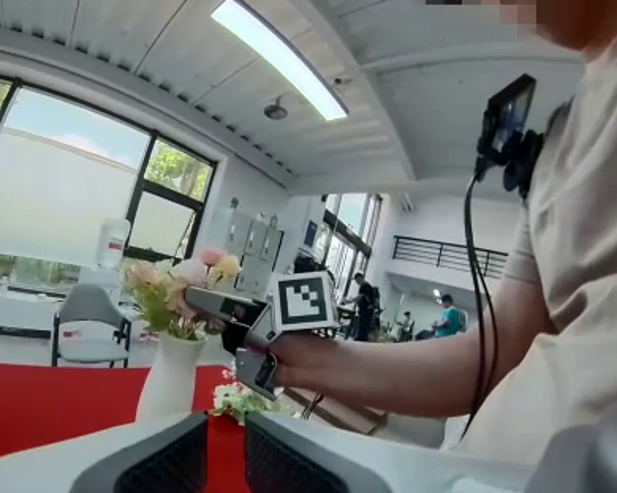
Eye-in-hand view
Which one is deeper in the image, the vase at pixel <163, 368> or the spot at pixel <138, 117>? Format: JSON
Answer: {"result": "spot at pixel <138, 117>"}
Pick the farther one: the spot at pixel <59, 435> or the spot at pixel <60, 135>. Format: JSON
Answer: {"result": "spot at pixel <60, 135>"}
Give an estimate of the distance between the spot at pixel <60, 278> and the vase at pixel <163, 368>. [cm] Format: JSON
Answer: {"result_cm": 282}
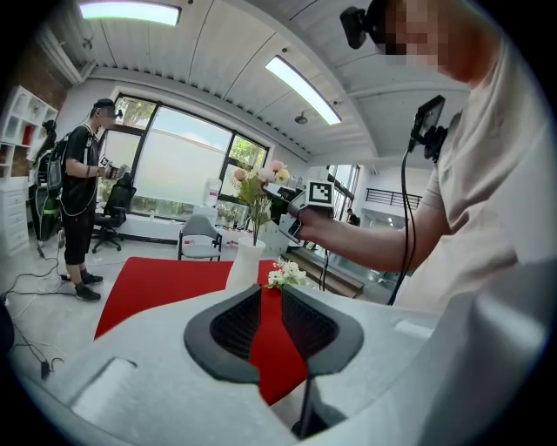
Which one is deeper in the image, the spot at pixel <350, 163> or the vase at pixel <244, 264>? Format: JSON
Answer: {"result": "spot at pixel <350, 163>"}
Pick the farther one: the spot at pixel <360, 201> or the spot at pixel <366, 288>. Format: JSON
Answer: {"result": "spot at pixel <360, 201>"}
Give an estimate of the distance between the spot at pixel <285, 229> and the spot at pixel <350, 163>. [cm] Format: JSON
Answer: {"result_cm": 322}
